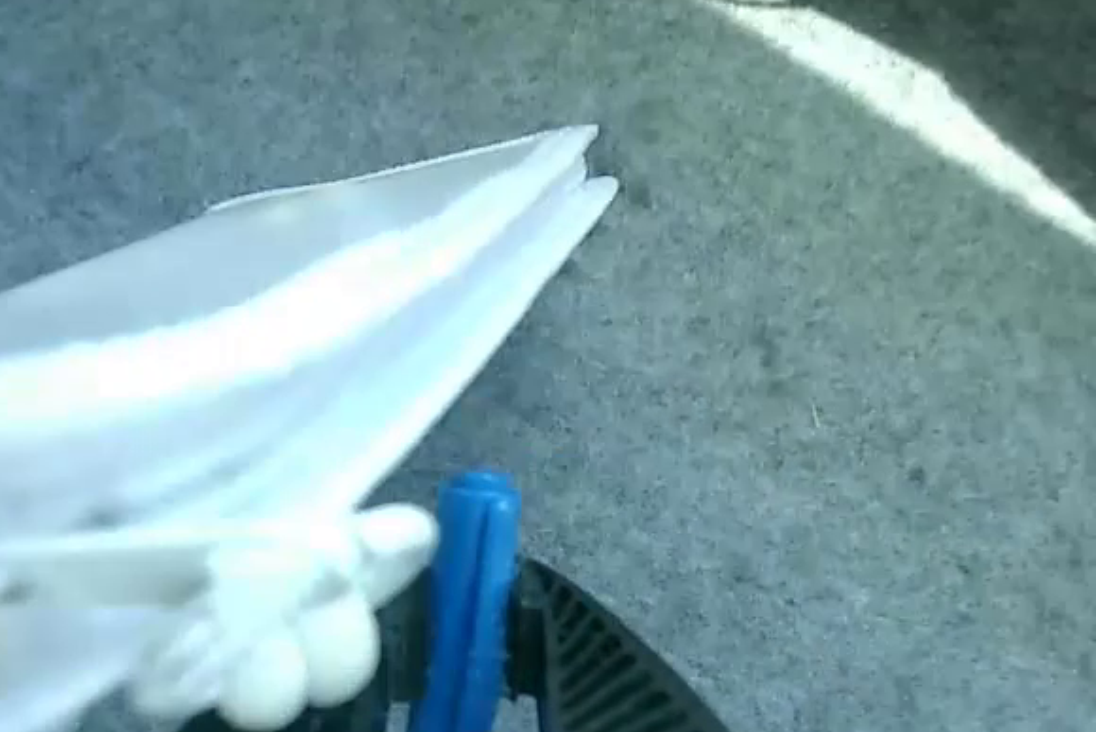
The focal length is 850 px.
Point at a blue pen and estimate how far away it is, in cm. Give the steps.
Location: (473, 574)
Endpoints: (428, 675), (503, 685)
Size in the image = sqrt((503 - 428)^2 + (685 - 675)^2) = 76 px
Real size ≈ 1.1 cm
Distance from the camera = focal length * real size / size in the image = 850 * 1.1 / 76 = 12.3 cm
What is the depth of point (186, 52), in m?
0.316
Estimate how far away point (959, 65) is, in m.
0.281
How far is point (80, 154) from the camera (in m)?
0.313
